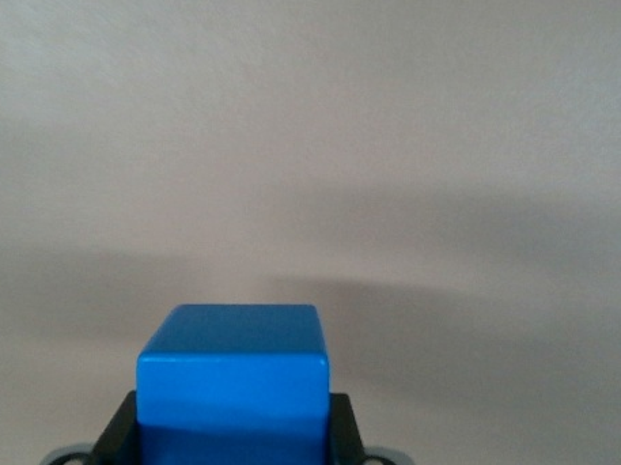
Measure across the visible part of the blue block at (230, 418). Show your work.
Real size ≈ 4.7 cm
Edge pixels: (137, 418), (326, 418)
Apparent size = 326 - 137 = 189 px
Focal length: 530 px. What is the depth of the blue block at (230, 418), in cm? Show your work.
Distance = focal length · real size / apparent size = 530 · 4.7 / 189 = 13.2 cm
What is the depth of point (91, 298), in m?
0.285
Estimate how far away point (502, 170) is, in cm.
25.9
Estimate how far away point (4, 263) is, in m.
0.284
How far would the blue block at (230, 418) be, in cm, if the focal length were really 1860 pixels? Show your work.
Distance = focal length · real size / apparent size = 1860 · 4.7 / 189 = 46.3 cm
